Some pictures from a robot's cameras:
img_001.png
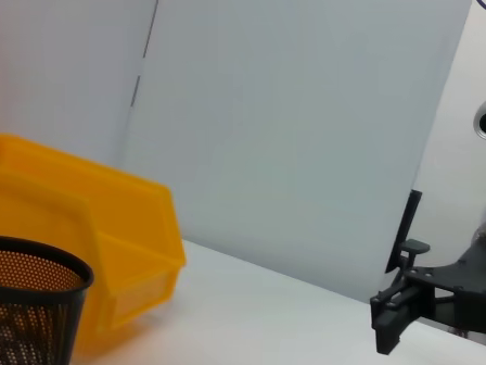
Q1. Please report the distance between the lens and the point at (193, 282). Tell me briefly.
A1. The camera is 74.3 cm from the point at (193, 282).

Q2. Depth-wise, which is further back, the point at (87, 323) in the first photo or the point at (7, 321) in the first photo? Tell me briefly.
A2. It's the point at (87, 323) in the first photo.

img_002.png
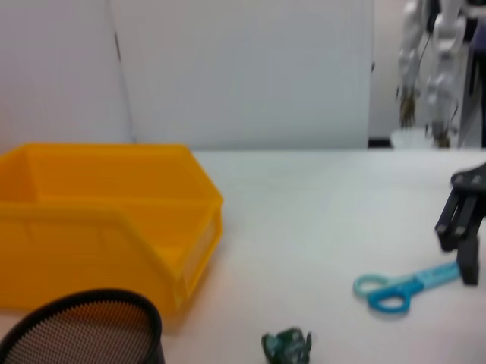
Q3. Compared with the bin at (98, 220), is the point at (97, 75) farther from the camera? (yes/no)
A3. Yes

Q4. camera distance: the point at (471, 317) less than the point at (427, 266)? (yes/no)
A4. Yes

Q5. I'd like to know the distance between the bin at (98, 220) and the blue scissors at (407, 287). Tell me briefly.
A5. ~26.3 cm

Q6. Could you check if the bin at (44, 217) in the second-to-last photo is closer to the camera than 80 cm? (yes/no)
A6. Yes

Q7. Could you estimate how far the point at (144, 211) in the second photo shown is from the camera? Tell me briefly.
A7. Maybe 48.4 cm.

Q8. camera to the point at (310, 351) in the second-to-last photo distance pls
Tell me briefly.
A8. Somewhere near 63.4 cm.

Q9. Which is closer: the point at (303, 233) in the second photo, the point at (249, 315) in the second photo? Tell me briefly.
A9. The point at (249, 315) in the second photo is nearer.

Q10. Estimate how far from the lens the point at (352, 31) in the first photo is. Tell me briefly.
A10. The depth is 86.9 cm.

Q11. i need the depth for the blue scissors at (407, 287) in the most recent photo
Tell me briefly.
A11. 40.2 cm or so.

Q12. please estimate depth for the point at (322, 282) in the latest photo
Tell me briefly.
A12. Looks like 42.9 cm.

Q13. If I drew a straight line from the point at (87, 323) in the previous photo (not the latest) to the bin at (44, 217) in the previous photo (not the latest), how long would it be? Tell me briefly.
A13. Roughly 8.3 cm in a straight line.

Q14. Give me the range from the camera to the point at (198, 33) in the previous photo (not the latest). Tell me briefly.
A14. Approximately 91.1 cm.

